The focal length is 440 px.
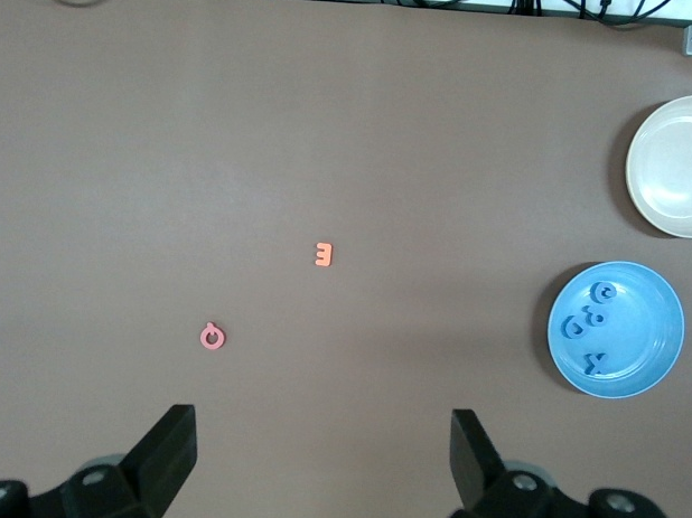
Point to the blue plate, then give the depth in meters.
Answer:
[653,328], 0.627 meters

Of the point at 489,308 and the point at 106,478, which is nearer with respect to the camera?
the point at 106,478

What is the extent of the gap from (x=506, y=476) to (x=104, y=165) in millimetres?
663

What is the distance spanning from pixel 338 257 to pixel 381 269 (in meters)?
0.06

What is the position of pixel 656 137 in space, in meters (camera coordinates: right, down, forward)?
(0.449, -0.177, 0.619)

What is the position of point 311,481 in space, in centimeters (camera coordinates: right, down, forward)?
(-5.1, 33.1, 63.6)

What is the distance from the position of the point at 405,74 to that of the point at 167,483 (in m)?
0.61

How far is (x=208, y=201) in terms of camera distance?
24.40 inches

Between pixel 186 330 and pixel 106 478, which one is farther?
pixel 186 330

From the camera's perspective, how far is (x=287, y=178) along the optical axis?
2.034 feet

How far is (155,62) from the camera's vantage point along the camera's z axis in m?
0.61

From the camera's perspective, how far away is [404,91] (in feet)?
2.02

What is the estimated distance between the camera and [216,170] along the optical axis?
61.8 cm

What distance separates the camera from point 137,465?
11.4 cm

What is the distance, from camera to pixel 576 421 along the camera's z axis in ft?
2.09

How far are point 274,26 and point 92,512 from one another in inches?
25.51

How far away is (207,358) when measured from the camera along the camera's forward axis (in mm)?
628
